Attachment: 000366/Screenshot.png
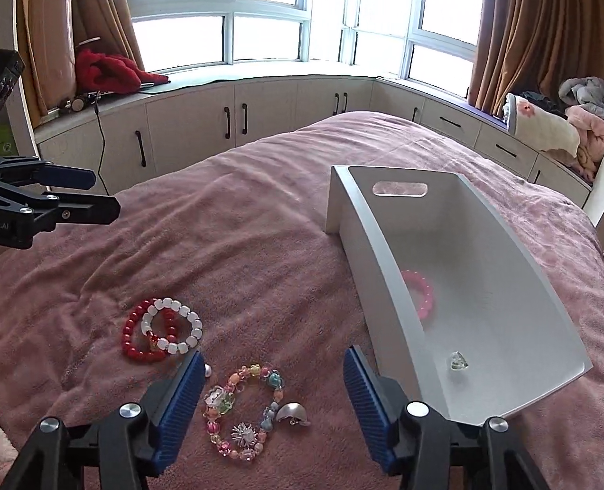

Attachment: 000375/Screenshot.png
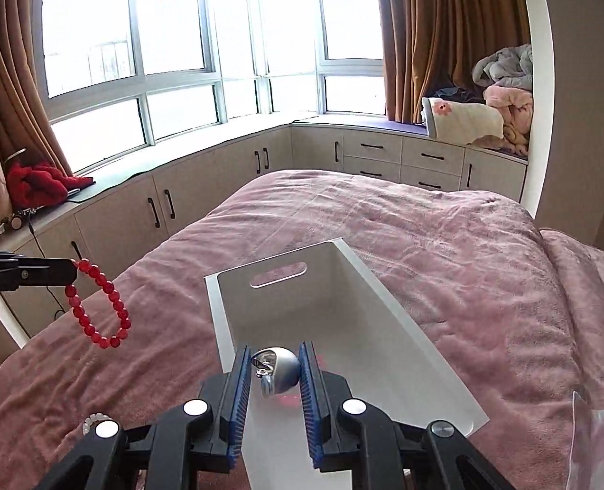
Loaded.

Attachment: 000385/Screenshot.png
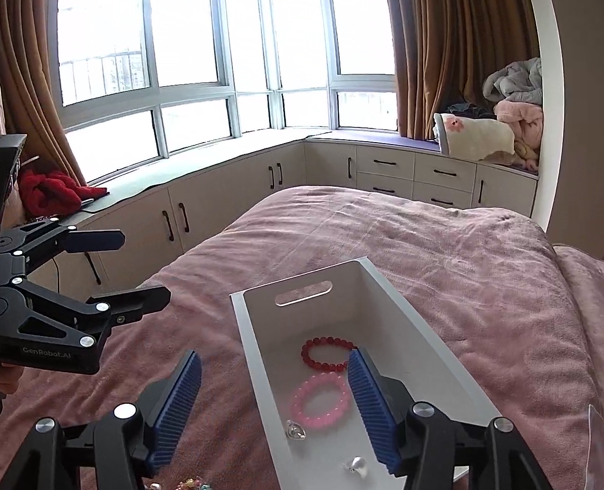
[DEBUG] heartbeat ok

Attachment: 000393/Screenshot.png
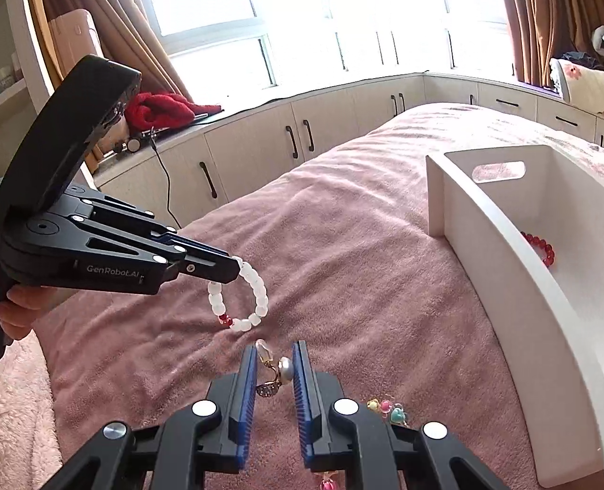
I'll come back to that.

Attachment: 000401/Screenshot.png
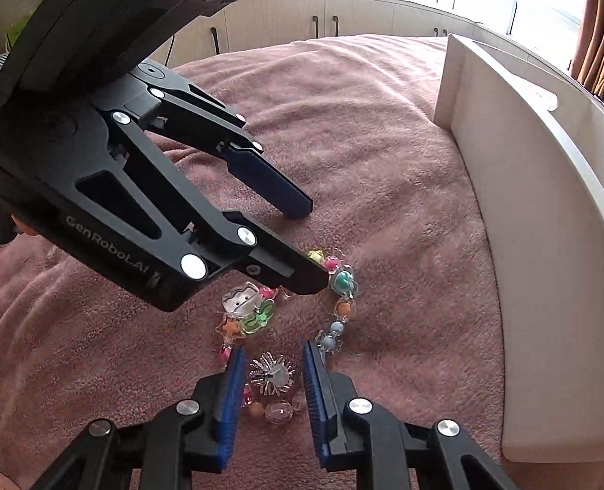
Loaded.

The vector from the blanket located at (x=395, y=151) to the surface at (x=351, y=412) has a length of 0.189 metres.
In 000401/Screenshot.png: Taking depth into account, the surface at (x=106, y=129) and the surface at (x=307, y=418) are 0.132 metres apart.
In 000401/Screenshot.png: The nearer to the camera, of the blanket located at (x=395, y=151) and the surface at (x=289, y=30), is the blanket located at (x=395, y=151).
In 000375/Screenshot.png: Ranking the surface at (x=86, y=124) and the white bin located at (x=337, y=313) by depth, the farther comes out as the surface at (x=86, y=124).
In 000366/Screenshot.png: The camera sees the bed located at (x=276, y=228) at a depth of 0.366 metres.
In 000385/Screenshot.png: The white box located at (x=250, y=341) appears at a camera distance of 0.275 metres.
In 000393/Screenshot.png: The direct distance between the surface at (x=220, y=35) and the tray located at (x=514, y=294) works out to 1.674 metres.
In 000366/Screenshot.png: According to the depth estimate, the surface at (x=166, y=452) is 0.060 metres from the camera.
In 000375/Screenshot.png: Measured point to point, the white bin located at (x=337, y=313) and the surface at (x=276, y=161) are 1.458 metres apart.
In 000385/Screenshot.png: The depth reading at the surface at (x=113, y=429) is 0.055 metres.
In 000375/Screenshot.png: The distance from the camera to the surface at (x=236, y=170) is 1.421 metres.
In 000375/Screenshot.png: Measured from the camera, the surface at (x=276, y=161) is 1.714 metres away.
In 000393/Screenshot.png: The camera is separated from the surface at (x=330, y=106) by 1.092 metres.
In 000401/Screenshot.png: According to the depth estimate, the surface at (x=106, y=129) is 0.071 metres from the camera.
